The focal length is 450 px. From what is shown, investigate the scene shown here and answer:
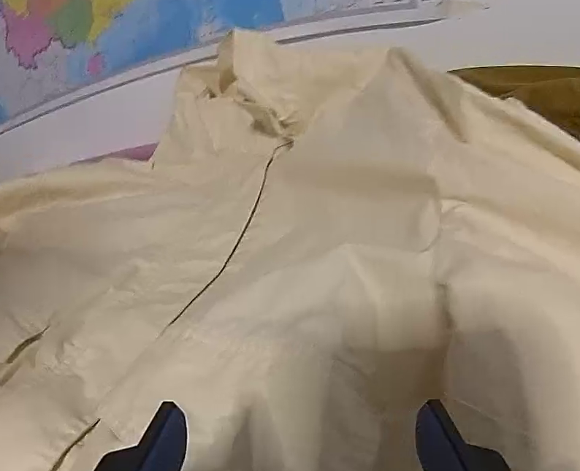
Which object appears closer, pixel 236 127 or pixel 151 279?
pixel 151 279

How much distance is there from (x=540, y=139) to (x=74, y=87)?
1.875 feet

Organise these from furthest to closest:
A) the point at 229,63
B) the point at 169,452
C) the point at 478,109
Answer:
the point at 229,63 → the point at 478,109 → the point at 169,452

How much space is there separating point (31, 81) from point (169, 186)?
1.203 ft

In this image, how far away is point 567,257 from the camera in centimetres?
18.8

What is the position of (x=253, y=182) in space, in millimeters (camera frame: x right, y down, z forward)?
(-33, -48, 400)

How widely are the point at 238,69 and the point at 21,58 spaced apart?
0.39 m

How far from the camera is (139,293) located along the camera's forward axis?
0.960 feet

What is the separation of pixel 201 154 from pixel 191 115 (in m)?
0.05

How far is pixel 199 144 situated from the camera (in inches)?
19.45

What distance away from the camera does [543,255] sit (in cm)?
19.5

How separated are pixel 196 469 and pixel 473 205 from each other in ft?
0.62

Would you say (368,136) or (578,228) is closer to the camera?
(578,228)

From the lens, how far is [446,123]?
26.7cm

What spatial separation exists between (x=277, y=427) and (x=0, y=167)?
774 mm

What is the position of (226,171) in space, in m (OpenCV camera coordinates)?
(-0.061, -0.062, 0.433)

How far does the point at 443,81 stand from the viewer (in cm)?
28.7

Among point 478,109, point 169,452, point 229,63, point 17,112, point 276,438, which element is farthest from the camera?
point 17,112

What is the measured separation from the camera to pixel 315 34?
430 millimetres

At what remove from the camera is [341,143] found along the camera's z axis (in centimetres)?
32.6

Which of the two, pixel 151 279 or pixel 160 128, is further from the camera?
pixel 160 128

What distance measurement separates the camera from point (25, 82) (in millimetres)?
590

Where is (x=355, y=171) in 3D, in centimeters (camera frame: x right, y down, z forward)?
(4.4, -4.3, 30.2)
